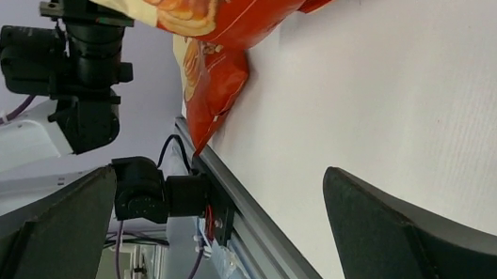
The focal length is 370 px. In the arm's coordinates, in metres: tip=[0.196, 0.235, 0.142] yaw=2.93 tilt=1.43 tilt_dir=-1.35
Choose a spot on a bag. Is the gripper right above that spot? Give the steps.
Bag: pixel (215, 72)
Where the gripper would land: (456, 183)
Offset right in the picture: about -0.269 m
Offset up in the picture: about 0.162 m
Picture right, in the arm's axes = (cos(yaw), sin(yaw)) = (cos(2.93), sin(2.93)) = (-0.978, 0.210)
Picture up, in the arm's axes = (-sin(yaw), cos(yaw)) = (-0.210, -0.978)
Move = offset right * picture right + offset up * picture up = -0.269 * (-0.978, 0.210) + 0.162 * (-0.210, -0.978) = (0.229, -0.215) m
New position = tip + move = (0.196, 0.235) + (0.229, -0.215) = (0.425, 0.020) m
Distance to move = sqrt(0.229^2 + (-0.215)^2) = 0.314 m
Lined up (within 0.02 m)? 0.314 >= 0.02, so no
